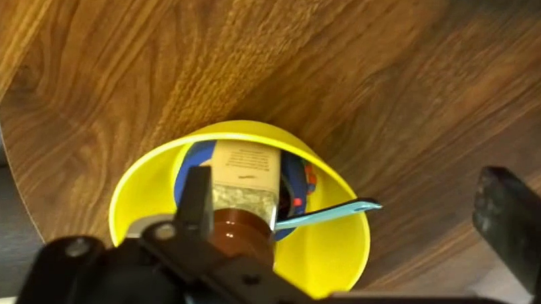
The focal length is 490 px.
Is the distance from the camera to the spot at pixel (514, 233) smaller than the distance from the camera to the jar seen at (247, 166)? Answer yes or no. Yes.
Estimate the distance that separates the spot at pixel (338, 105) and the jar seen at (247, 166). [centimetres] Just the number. 9.5
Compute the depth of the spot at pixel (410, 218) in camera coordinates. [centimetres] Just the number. 39.6
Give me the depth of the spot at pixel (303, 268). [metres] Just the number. 0.373
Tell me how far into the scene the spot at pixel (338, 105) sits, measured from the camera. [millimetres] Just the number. 343
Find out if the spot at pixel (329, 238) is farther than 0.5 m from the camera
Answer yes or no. No.
